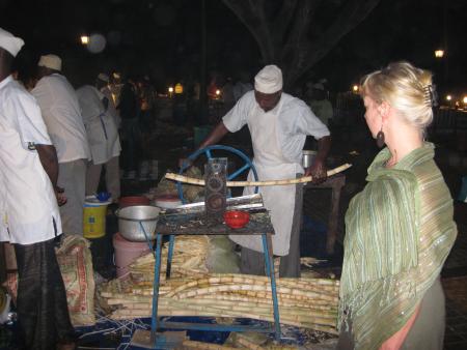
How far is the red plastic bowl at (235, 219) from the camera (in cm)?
377.3
